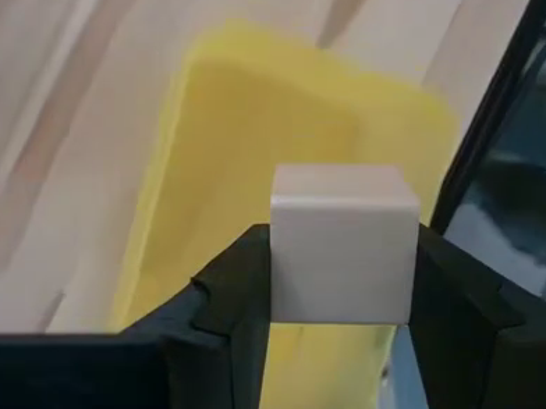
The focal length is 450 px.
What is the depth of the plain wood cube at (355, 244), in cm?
9.0
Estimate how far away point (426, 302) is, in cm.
8.4
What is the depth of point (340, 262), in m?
0.093
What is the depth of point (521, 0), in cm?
30.1
